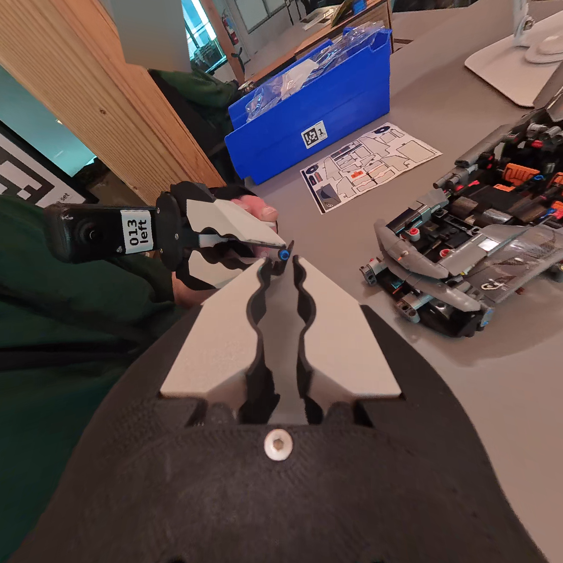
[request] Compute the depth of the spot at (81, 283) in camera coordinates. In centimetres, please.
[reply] 27.6 cm
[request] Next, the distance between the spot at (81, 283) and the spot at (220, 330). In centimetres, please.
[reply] 28.8 cm
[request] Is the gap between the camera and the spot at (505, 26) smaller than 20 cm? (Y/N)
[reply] N
